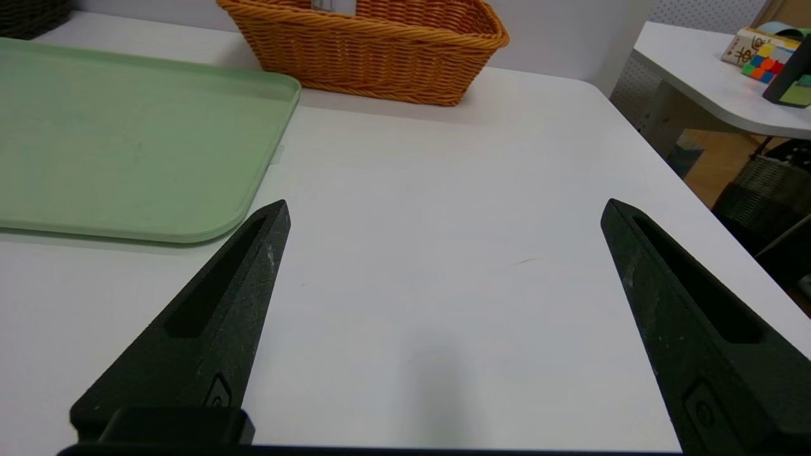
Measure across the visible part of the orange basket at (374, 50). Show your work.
Real span ~ 25.1 cm
Edges: (253, 53), (494, 53)
Apparent span = 494 - 253 = 241 px
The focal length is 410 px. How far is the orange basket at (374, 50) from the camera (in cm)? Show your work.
Distance from the camera = focal length * real span / apparent span = 410 * 25.1 / 241 = 42.7 cm
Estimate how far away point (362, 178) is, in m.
0.34
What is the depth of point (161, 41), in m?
0.51
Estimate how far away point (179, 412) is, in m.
0.06
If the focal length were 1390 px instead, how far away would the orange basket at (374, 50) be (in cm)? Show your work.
Distance from the camera = focal length * real span / apparent span = 1390 * 25.1 / 241 = 144.8 cm
